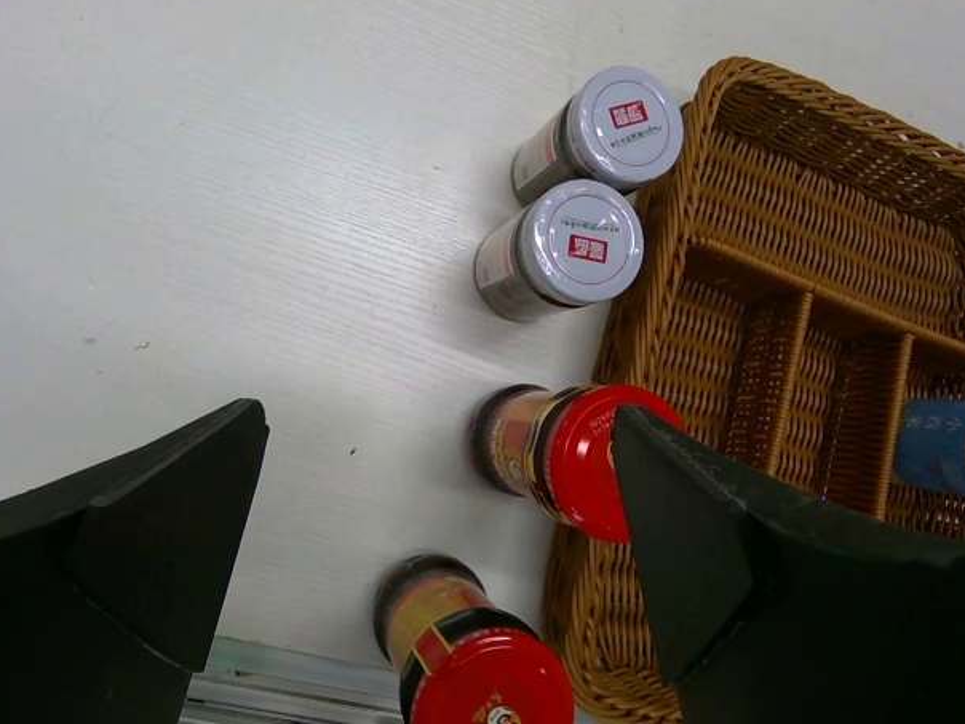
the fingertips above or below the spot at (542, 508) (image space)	Above.
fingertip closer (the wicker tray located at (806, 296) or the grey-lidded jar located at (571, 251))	The grey-lidded jar.
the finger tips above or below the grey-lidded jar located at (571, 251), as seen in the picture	Below.
